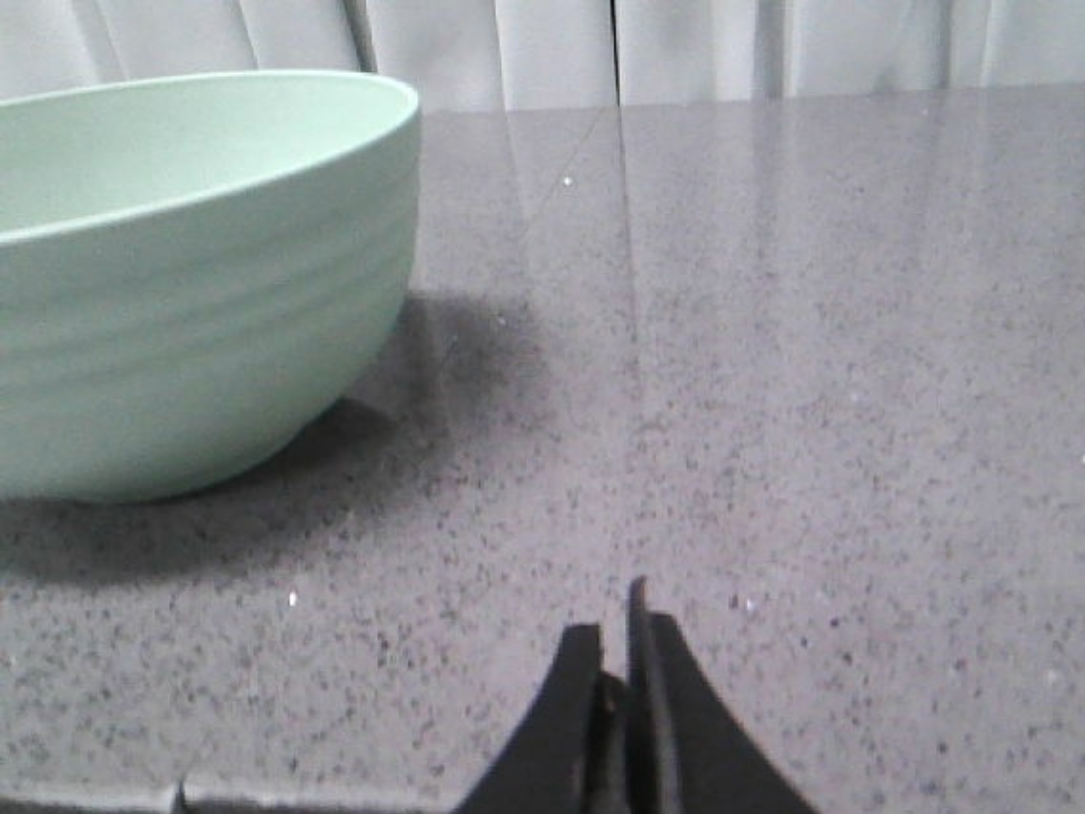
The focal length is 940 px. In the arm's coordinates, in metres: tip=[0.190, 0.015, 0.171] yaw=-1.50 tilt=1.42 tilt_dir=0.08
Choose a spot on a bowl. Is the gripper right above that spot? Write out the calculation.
Bowl: at (210, 229)
Going straight down, the gripper lands: below the picture
Gap right in the picture ≈ -0.088 m
Gap up in the picture ≈ 0.121 m
Picture right, in the arm's axes = (cos(yaw), sin(yaw)) = (cos(-1.50), sin(-1.50)) = (0.071, -0.997)
Picture up, in the arm's axes = (-sin(yaw), cos(yaw)) = (0.997, 0.071)
Move = gap right × picture right + gap up × picture up = -0.088 × (0.071, -0.997) + 0.121 × (0.997, 0.071) = (0.114, 0.096) m
Target = tip + move = (0.190, 0.015) + (0.114, 0.096) = (0.304, 0.111) m
Length of the move = √(0.114² + 0.096²) = 0.149 m
Lined up (within 0.02 m)? 0.149 ≥ 0.02, so no
